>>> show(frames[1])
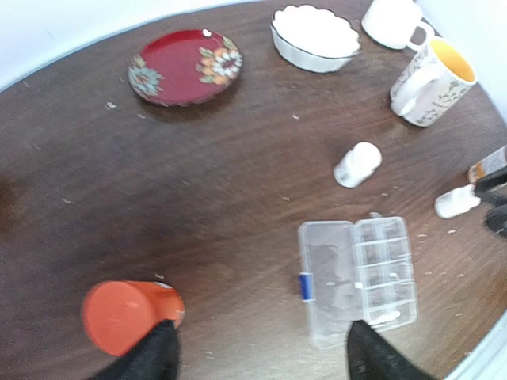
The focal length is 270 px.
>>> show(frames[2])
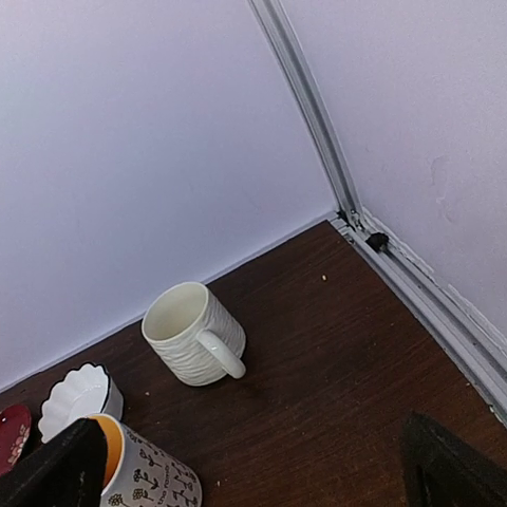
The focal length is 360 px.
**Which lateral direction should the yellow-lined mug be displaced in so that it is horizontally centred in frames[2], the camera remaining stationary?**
Right

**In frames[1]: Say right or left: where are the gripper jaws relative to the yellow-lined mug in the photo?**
Left

